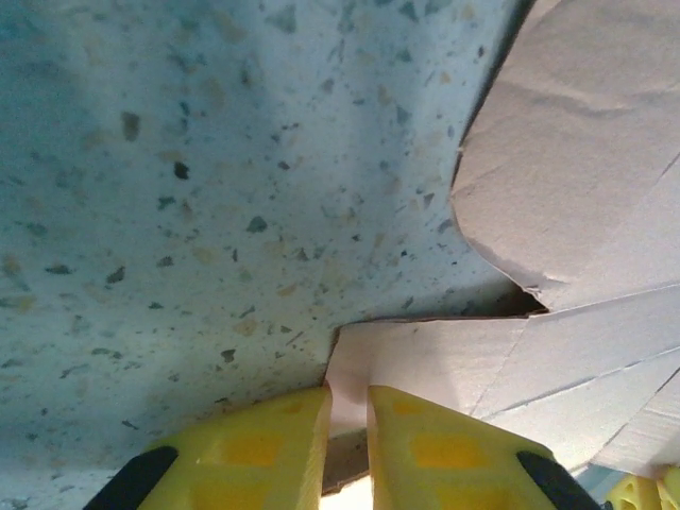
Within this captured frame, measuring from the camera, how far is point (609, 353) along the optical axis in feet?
0.447

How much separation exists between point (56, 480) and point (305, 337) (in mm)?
50

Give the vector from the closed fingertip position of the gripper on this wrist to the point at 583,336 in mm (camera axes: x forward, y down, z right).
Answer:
(25, -11, 69)

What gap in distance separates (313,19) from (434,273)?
5.2 centimetres

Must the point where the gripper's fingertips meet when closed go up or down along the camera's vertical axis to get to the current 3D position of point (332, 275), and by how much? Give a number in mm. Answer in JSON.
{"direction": "up", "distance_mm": 31}

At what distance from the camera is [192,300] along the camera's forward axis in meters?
0.060

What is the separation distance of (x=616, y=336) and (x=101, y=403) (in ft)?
0.460

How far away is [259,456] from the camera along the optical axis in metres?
0.070

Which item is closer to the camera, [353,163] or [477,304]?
[353,163]

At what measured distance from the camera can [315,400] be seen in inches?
3.16

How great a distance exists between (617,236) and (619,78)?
39 millimetres

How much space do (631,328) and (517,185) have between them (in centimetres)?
9.2

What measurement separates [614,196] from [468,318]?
3.8 cm

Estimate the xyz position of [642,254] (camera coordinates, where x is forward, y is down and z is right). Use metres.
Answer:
(0.099, 0.000, 0.073)

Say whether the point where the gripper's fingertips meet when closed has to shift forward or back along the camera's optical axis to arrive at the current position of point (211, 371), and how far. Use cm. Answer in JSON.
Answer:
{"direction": "back", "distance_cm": 2.2}

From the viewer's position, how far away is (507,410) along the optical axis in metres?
0.133

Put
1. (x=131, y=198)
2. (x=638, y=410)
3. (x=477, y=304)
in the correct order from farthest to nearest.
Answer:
(x=638, y=410) → (x=477, y=304) → (x=131, y=198)

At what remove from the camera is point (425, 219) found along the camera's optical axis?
2.81 inches

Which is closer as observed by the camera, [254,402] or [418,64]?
[418,64]

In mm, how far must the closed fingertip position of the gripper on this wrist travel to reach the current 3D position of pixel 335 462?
19

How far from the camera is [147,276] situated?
5.5 centimetres

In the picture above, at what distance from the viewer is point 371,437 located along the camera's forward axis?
80 mm

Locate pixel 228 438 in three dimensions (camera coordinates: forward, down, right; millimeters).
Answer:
(69, 31, -19)

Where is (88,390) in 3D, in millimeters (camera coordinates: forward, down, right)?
(62, 21, -38)

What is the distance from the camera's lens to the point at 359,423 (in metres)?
0.100

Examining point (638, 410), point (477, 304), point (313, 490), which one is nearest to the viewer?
point (313, 490)
